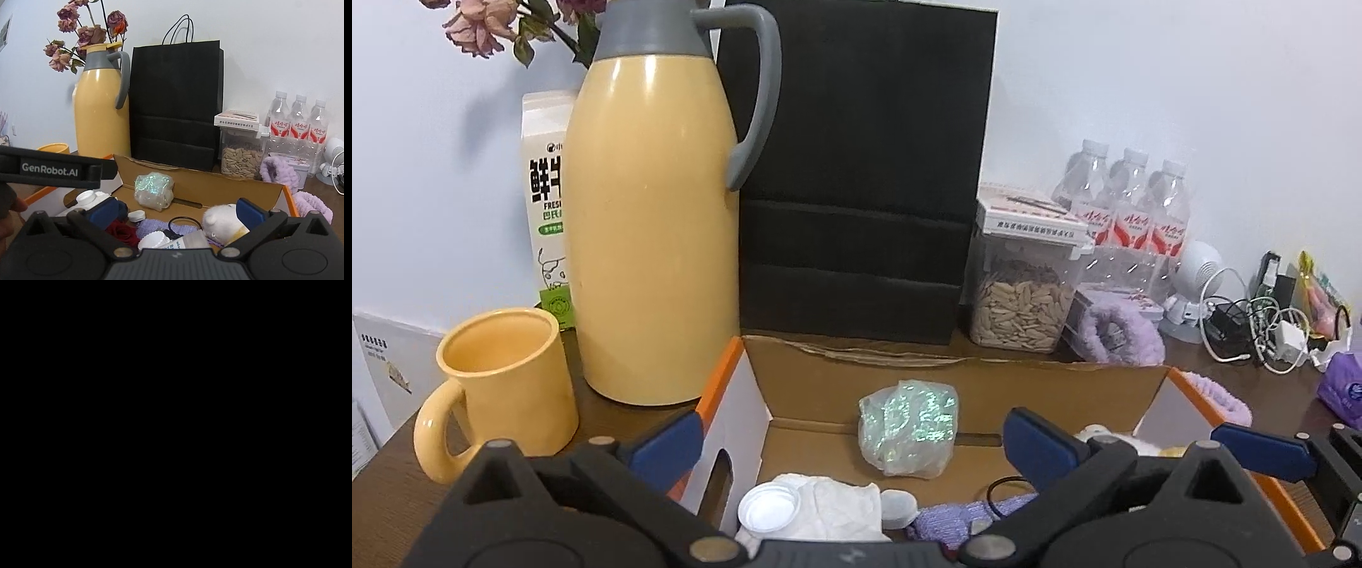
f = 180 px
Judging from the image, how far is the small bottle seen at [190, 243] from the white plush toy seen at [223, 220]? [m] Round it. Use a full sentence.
Measured in 3D, the distance from the small bottle seen at [190, 243] to the white plush toy seen at [223, 220] is 0.08 meters.
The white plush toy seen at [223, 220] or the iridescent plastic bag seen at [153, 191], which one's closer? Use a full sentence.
Measured from the camera, the closer of the iridescent plastic bag seen at [153, 191] and the white plush toy seen at [223, 220] is the white plush toy.
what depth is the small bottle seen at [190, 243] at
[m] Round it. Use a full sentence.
The camera is separated from the small bottle seen at [190, 243] by 0.15 meters.
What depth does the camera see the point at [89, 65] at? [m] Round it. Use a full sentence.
From the look of it, the point at [89, 65] is 0.38 meters from the camera.
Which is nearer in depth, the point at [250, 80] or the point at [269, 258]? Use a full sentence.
For the point at [250, 80] versus the point at [269, 258], closer to the camera is the point at [269, 258].
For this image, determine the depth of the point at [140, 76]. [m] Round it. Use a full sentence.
The point at [140, 76] appears at a camera distance of 0.50 meters.
